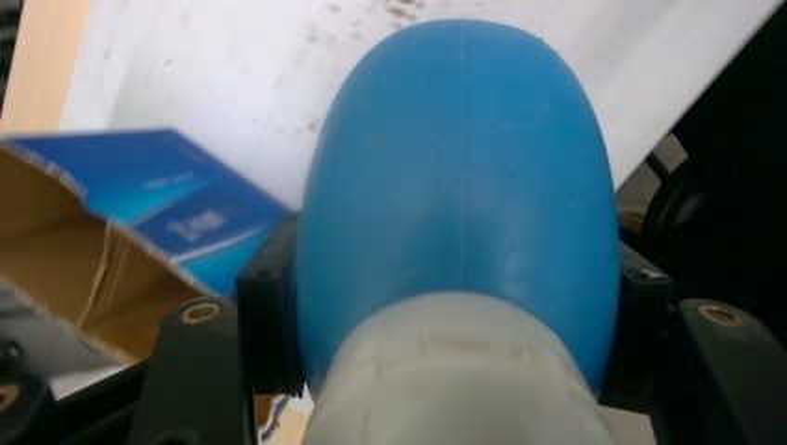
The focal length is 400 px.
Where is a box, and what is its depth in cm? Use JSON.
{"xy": [134, 223], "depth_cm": 26.1}
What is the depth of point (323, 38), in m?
0.353
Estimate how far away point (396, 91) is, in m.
0.077
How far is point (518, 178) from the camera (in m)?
0.069
